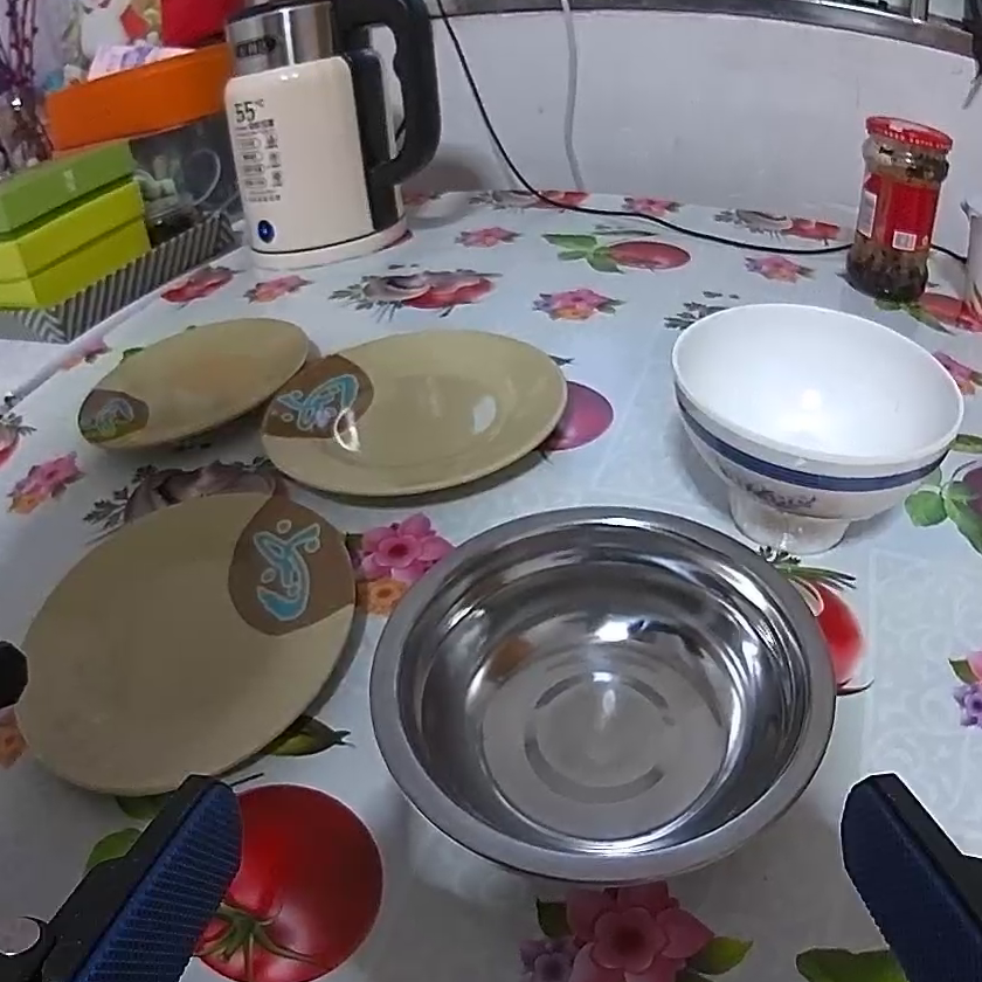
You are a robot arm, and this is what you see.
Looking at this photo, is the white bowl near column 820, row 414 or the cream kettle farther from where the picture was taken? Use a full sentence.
Between the white bowl near column 820, row 414 and the cream kettle, the more distant from the lens is the cream kettle.
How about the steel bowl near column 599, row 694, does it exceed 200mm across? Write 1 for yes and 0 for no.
0
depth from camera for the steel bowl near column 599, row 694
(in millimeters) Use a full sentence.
Along the camera's viewing axis, the steel bowl near column 599, row 694 is 233mm out.
